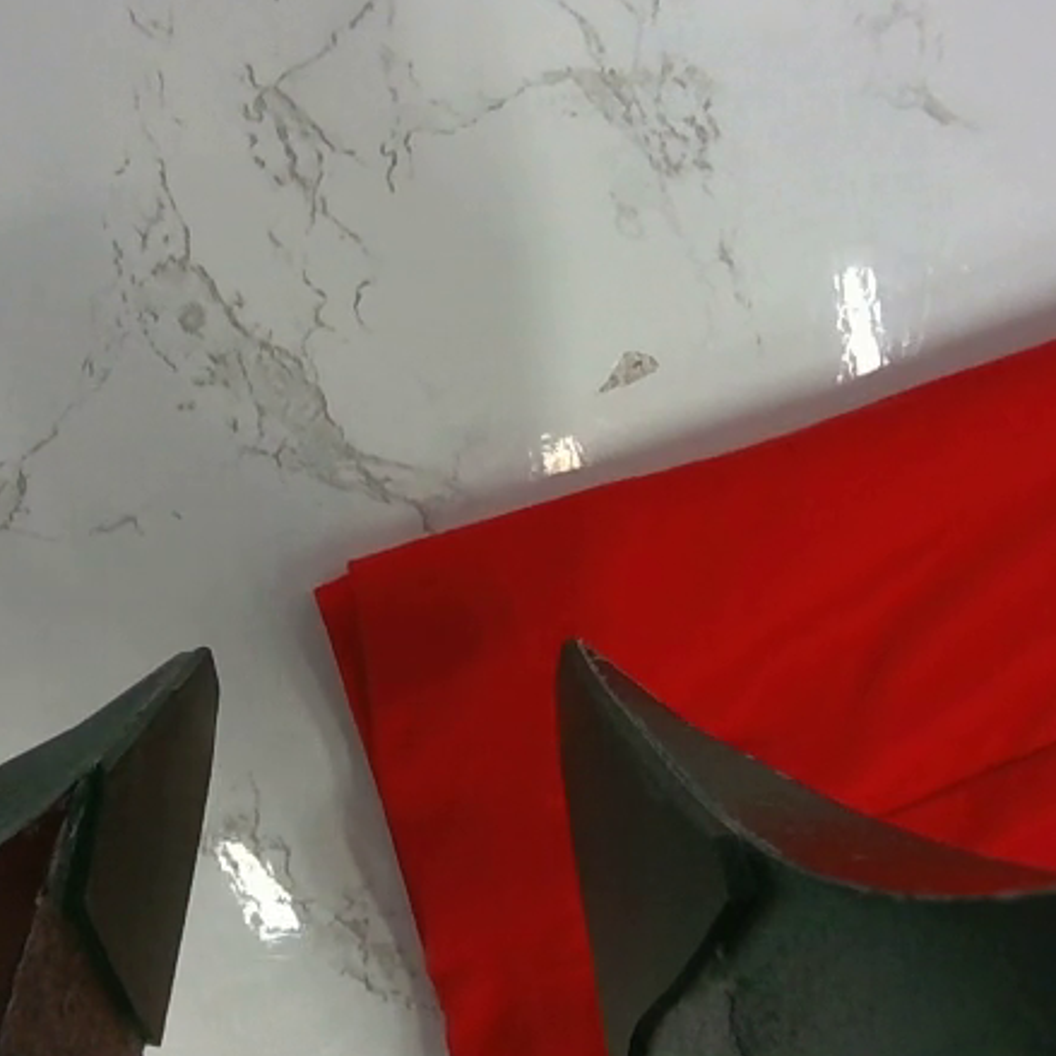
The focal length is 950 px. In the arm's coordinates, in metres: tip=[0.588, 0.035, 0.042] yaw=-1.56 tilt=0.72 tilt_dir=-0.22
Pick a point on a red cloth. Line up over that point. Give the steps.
Red cloth: at (888, 597)
Going straight down, the gripper lands at: (359, 635)
Gap right in the picture ≈ 0.112 m
Gap up in the picture ≈ 0.000 m
Picture right, in the arm's axes = (cos(yaw), sin(yaw)) = (cos(-1.56), sin(-1.56)) = (0.011, -1.000)
Picture up, in the arm's axes = (-sin(yaw), cos(yaw)) = (1.000, 0.011)
Move = gap right · picture right + gap up · picture up = 0.112 · (0.011, -1.000) + 0.000 · (1.000, 0.011) = (0.001, -0.112) m
Target = tip + move = (0.588, 0.035) + (0.001, -0.112) = (0.589, -0.077) m
Length of the move = √(0.001² + (-0.112)²) = 0.112 m
Lined up to begin with (within 0.02 m)? 0.112 ≥ 0.02, so no
